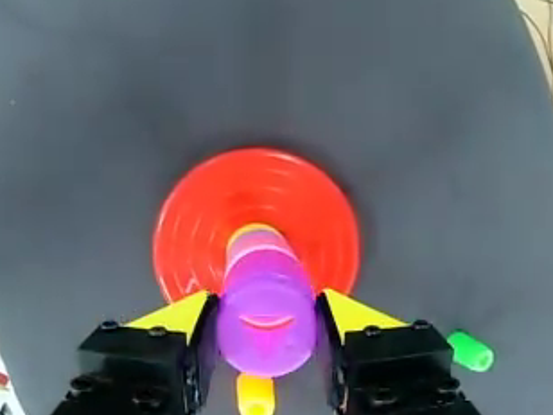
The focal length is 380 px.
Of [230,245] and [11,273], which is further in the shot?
[11,273]

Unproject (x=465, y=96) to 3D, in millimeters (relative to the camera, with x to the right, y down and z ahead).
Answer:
(195, -109, 343)

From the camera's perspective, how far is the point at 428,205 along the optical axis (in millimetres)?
340

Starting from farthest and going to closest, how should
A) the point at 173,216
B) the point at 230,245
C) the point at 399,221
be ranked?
the point at 399,221 > the point at 173,216 > the point at 230,245

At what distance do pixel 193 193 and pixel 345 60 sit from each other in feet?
0.608

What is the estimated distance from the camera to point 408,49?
0.338 metres

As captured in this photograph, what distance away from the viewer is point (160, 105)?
32.0 centimetres

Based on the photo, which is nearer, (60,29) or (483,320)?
(60,29)

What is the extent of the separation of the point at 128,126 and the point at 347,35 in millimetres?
223

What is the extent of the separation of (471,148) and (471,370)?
239mm

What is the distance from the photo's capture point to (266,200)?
303mm

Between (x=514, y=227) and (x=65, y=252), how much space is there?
0.448 meters

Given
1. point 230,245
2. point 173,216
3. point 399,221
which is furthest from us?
point 399,221

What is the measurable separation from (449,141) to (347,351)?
315mm

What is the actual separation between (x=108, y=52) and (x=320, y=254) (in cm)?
26.8

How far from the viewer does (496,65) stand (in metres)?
0.346

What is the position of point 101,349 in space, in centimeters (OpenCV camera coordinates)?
(-4.1, 3.5, 8.0)

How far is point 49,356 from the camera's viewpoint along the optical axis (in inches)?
12.25

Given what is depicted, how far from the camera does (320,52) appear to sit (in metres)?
0.331

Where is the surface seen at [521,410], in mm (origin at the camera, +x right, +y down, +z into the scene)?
(300, 267, 353)

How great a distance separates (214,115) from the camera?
0.324 meters

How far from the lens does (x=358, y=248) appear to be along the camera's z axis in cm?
31.3
